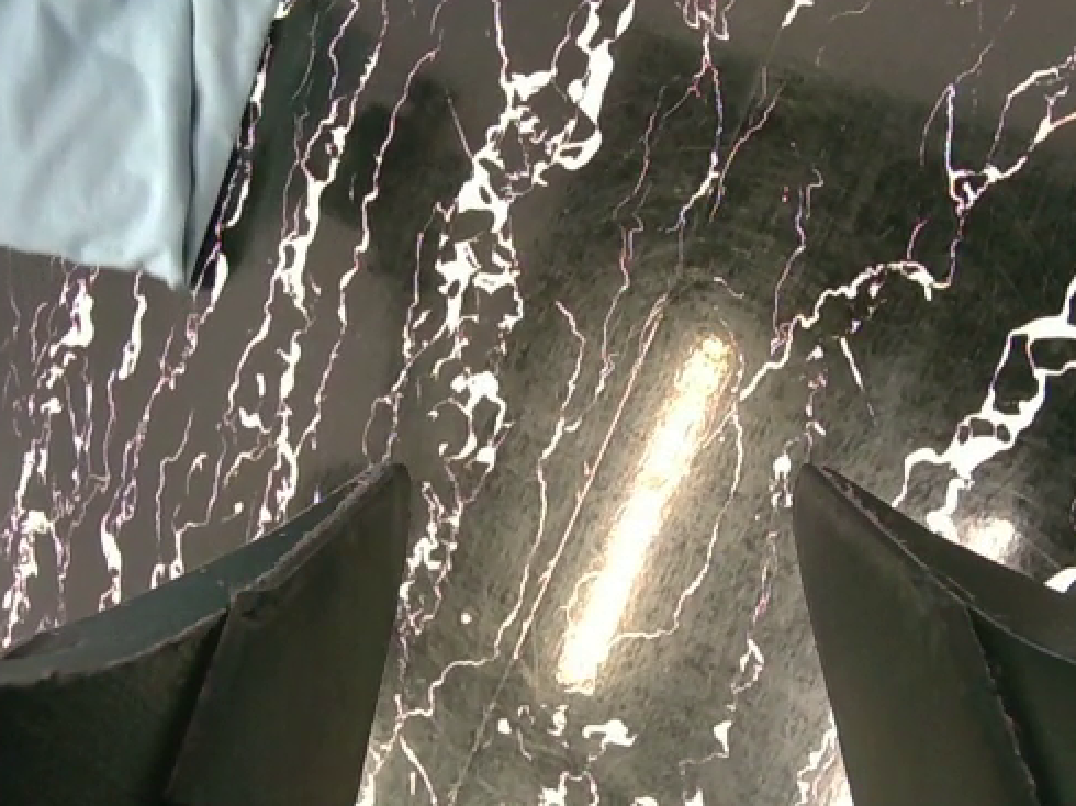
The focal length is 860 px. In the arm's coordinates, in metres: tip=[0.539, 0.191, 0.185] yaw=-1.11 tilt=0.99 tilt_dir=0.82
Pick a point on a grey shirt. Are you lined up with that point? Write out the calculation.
Grey shirt: at (73, 34)
Spot straight below the gripper: (834, 437)
Offset right in the image ≈ -0.332 m
Offset up in the image ≈ 0.186 m
Image right, in the arm's axes = (cos(yaw), sin(yaw)) = (cos(-1.11), sin(-1.11)) = (0.445, -0.896)
Image up, in the arm's axes = (-sin(yaw), cos(yaw)) = (0.896, 0.445)
Move = offset right × image right + offset up × image up = -0.332 × (0.445, -0.896) + 0.186 × (0.896, 0.445) = (0.019, 0.380) m
Goal = tip + move = (0.539, 0.191) + (0.019, 0.380) = (0.558, 0.571) m
Distance to move = √(0.019² + 0.380²) = 0.380 m
Lined up (within 0.02 m)? 0.380 ≥ 0.02, so no
